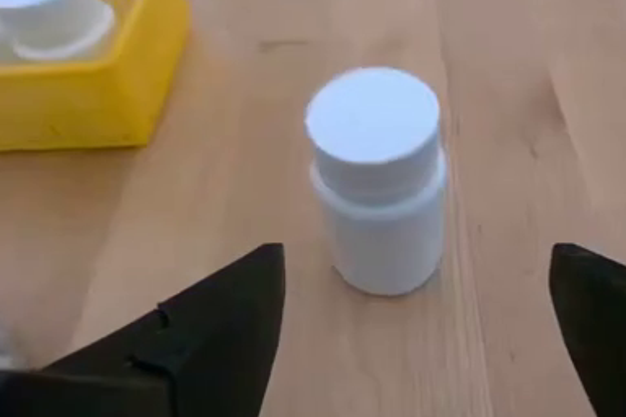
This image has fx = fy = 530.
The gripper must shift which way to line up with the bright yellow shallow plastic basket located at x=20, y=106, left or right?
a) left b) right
a)
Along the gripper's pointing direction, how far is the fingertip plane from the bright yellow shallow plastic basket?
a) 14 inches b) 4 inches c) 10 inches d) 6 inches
b)
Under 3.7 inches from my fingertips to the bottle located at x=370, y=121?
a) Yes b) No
a)
